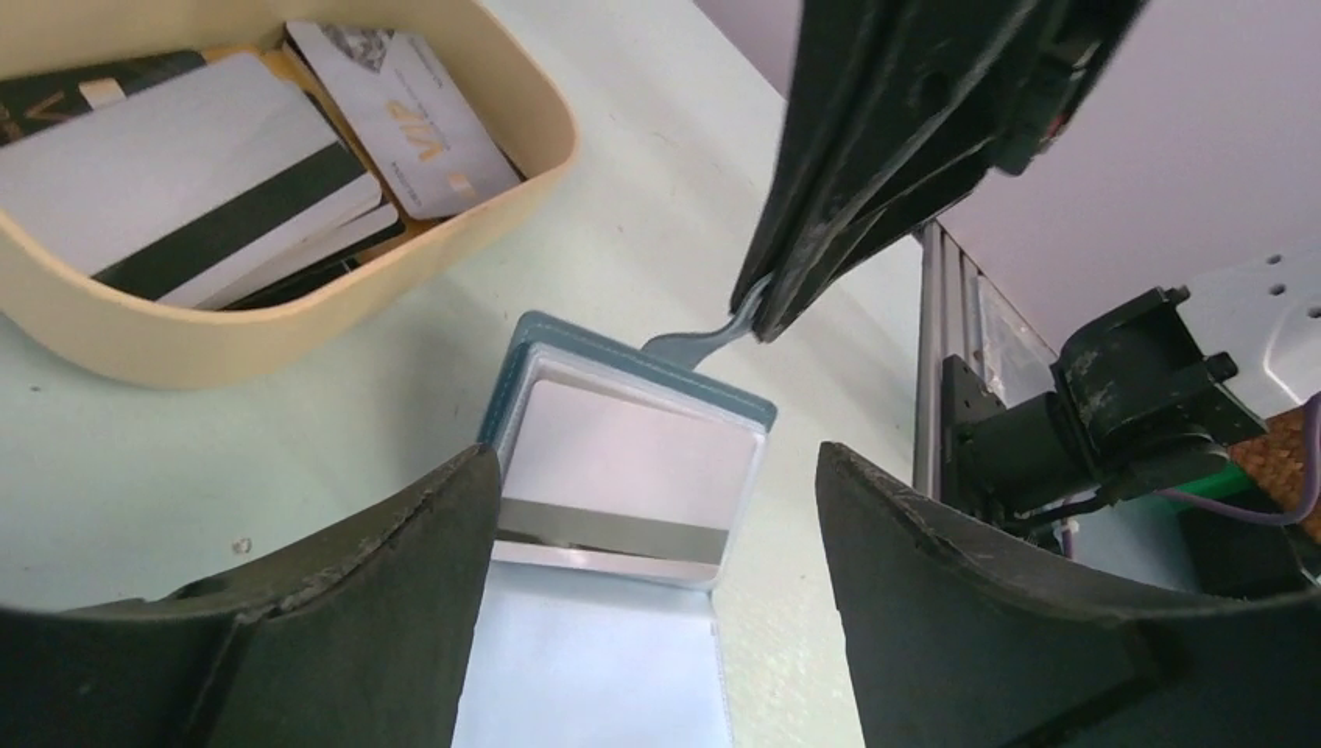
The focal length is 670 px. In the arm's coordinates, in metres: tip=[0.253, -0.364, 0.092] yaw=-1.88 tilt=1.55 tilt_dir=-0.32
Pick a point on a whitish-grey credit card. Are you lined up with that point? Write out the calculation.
Whitish-grey credit card: at (623, 468)
Spot straight below the gripper: (514, 557)
Error right in the image ≈ 0.021 m
Error up in the image ≈ 0.027 m
Image right, in the arm's axes = (cos(yaw), sin(yaw)) = (cos(-1.88), sin(-1.88)) = (-0.304, -0.953)
Image up, in the arm's axes = (-sin(yaw), cos(yaw)) = (0.953, -0.304)
Move = error right * image right + error up * image up = 0.021 * (-0.304, -0.953) + 0.027 * (0.953, -0.304) = (0.019, -0.028) m
New position = tip + move = (0.253, -0.364) + (0.019, -0.028) = (0.272, -0.392) m
Distance to move = sqrt(0.019^2 + (-0.028)^2) = 0.034 m
Lined up (within 0.02 m)? 0.034 >= 0.02, so no
